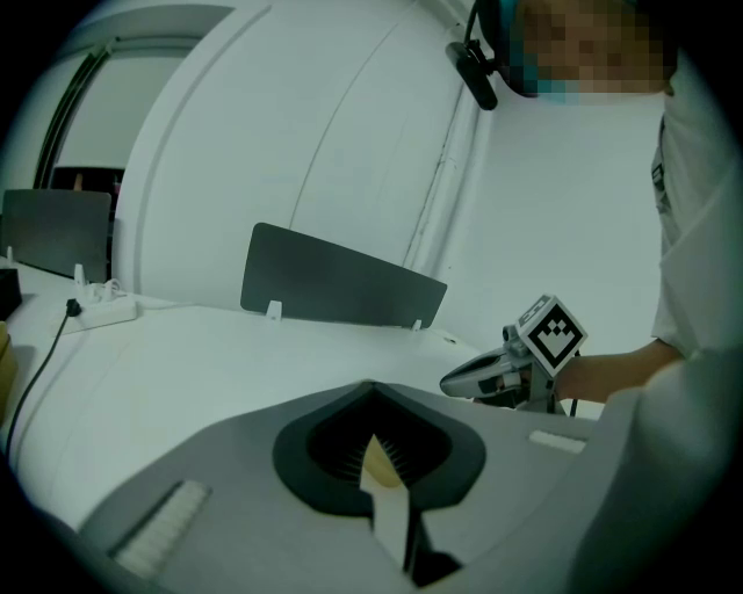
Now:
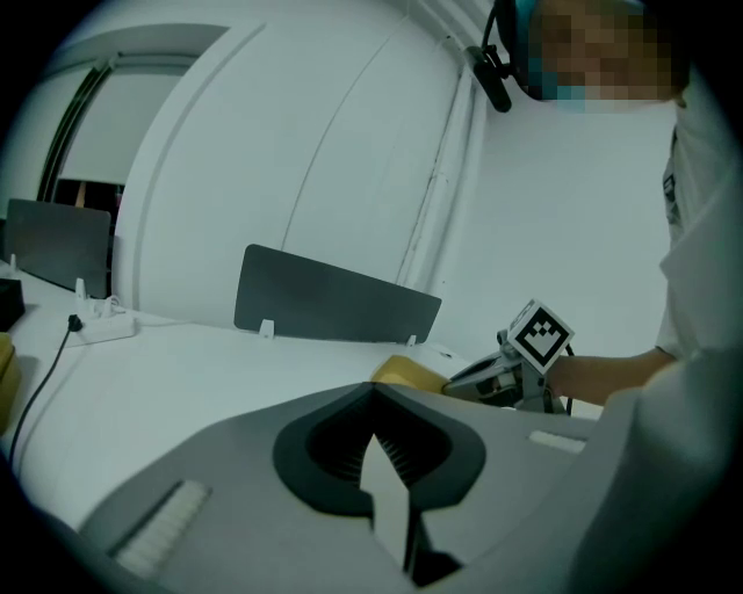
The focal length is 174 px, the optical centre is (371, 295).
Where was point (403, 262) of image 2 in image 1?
[410, 247]
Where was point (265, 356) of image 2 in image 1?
[273, 338]
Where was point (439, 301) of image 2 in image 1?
[445, 286]
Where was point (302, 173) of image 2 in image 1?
[310, 153]
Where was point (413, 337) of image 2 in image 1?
[419, 321]
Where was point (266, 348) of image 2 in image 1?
[273, 331]
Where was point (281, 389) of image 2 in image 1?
[291, 369]
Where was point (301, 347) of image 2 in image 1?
[308, 329]
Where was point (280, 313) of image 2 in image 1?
[288, 295]
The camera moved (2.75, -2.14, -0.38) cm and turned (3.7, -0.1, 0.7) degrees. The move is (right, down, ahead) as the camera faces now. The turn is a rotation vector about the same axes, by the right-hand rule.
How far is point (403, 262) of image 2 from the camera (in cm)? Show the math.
Match in image 1: (410, 247)
Lens distortion: small
Without the rotation = (410, 247) rotated by (-3.7, 0.1, -0.7) degrees = (409, 258)
Parallax in x = 409 - 403 = 6 px, too small to triangulate
Depth by eye: about 79.2 cm
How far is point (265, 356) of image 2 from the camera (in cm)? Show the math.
Match in image 1: (273, 338)
Lens distortion: too large to triangulate
Depth by eye: about 38.3 cm
